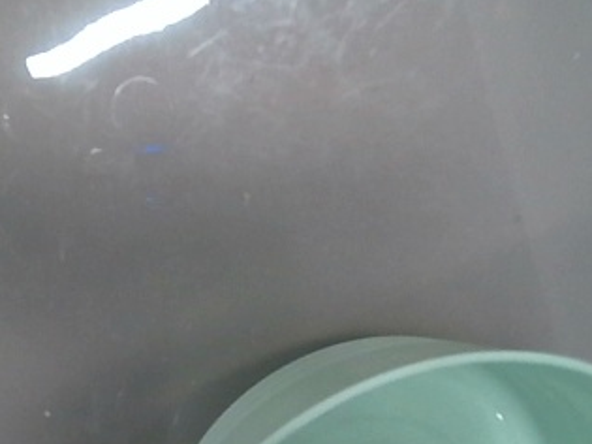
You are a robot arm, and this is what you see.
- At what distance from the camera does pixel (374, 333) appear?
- 17.2 centimetres.
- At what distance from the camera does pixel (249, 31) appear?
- 15.7 centimetres.
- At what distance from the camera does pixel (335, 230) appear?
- 16.6 centimetres.
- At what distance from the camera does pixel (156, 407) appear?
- 16.5 centimetres.
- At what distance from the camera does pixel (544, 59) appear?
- 16.8 centimetres.
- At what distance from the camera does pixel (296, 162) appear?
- 16.3 centimetres.
